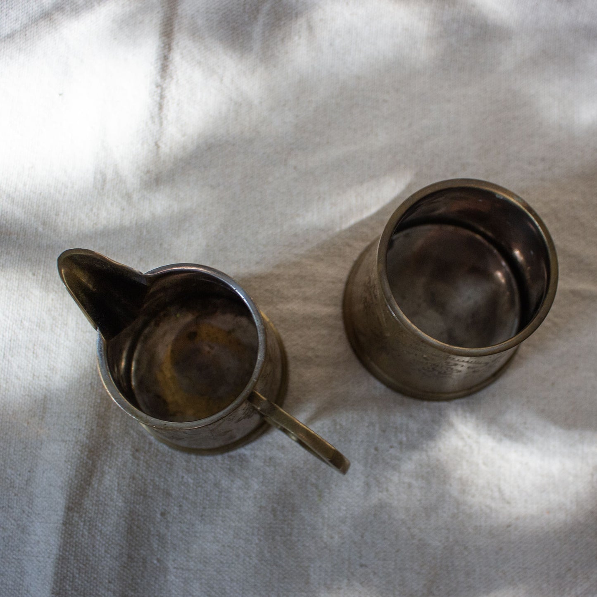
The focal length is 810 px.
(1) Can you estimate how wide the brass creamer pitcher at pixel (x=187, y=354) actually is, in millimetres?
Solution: Around 61mm across.
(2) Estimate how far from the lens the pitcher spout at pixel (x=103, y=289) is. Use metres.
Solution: The camera is 0.269m from the pitcher spout at pixel (x=103, y=289).
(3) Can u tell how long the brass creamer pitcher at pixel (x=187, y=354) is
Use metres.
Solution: Roughly 0.130m.
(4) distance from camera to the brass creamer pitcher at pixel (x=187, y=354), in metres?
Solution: Its depth is about 0.308m.
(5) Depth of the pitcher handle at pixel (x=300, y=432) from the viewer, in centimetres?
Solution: It's about 25.6cm away.
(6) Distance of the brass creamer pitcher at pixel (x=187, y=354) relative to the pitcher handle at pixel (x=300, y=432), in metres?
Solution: They're about 0.070m apart.
